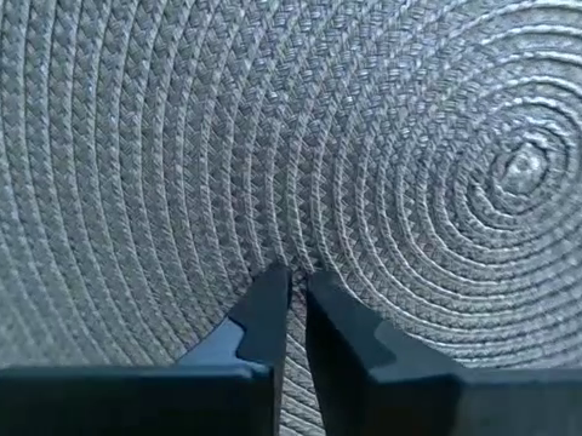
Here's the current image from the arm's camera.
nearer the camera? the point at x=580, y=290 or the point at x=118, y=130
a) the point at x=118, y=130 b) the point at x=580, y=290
a
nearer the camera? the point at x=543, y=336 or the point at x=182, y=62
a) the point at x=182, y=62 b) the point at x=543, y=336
a
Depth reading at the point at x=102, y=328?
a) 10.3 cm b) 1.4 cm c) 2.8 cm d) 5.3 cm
a
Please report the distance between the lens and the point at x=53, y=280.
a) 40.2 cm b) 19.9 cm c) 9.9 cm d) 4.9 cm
c
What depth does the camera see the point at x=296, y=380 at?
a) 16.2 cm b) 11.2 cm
b
